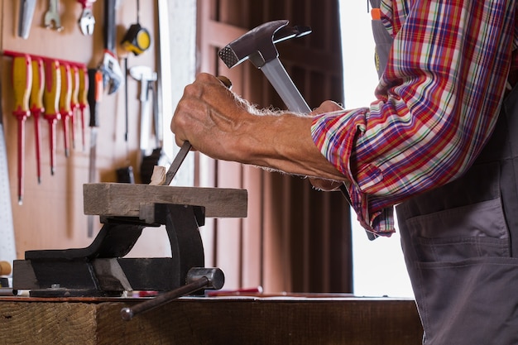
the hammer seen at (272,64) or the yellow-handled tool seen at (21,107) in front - the hammer
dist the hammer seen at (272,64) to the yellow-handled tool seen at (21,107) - 3.1 feet
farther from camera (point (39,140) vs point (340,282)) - point (340,282)
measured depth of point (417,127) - 3.4 feet
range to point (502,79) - 3.5 feet
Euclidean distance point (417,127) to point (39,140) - 4.5 feet
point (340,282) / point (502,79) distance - 7.2 feet
